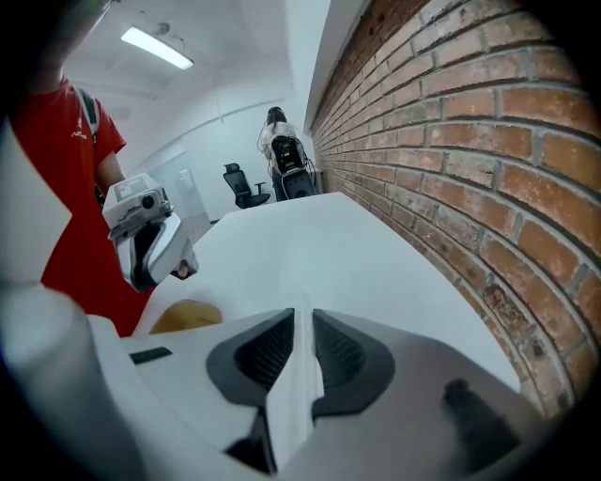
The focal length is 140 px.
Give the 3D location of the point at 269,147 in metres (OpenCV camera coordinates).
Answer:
(-0.370, -1.057, 1.411)

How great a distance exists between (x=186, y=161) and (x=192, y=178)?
1.503ft

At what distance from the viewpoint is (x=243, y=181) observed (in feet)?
8.339

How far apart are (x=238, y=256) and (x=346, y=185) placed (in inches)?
35.56

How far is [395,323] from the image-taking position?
147mm

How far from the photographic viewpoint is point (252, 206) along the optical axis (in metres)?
2.522

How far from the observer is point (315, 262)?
0.273m

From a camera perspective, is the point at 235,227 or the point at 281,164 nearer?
the point at 235,227

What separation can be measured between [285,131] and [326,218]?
4.826ft

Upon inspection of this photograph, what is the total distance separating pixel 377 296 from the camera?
7.30 inches

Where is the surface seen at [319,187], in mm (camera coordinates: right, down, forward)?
(257, -776, 1976)

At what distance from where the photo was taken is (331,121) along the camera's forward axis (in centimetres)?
96.9

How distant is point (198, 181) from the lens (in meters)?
2.756

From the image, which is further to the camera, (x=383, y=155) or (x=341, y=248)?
(x=383, y=155)

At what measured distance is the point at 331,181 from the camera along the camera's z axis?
1.405 m

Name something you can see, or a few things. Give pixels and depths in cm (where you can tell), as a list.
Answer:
- office chair (246, 186): 255.9 cm
- thin white film-like strip (292, 394)
- brick wall (470, 141)

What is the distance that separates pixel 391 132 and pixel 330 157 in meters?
1.036

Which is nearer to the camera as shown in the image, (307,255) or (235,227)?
(307,255)
